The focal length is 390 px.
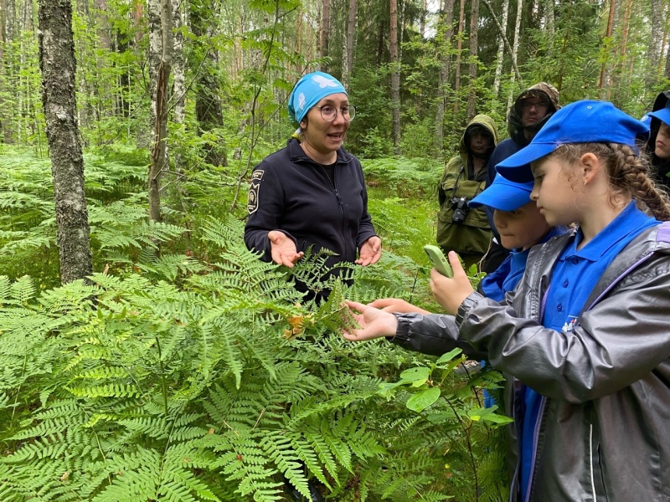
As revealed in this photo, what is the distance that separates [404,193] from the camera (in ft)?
38.0

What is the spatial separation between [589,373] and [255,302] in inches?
41.2

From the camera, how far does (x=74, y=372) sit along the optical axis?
2.04 m

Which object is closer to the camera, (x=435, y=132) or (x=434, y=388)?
(x=434, y=388)

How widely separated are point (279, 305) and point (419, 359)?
1.00 meters

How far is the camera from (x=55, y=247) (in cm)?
457

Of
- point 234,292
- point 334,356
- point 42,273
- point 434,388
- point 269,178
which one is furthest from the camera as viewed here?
point 42,273

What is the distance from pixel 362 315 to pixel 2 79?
19440 mm

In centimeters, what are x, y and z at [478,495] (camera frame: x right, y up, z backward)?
(62, -105, -167)

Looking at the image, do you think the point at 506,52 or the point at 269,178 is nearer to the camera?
the point at 269,178

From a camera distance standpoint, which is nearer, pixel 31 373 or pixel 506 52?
pixel 31 373

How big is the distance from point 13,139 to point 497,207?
79.6 ft

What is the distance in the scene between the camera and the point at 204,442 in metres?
1.49

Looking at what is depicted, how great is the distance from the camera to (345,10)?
66.4 feet

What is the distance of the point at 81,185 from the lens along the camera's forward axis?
3.21 meters

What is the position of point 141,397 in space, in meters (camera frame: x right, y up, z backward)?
(-0.87, -0.66, -1.74)

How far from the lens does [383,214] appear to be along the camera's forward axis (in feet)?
20.0

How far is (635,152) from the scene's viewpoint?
130 cm

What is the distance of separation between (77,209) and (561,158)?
3.46 metres

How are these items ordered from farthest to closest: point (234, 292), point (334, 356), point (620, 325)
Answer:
point (334, 356) > point (234, 292) > point (620, 325)

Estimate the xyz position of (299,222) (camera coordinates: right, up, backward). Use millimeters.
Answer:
(-212, 167, -2311)

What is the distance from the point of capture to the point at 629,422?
3.70 ft

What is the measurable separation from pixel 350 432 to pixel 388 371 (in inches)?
69.2
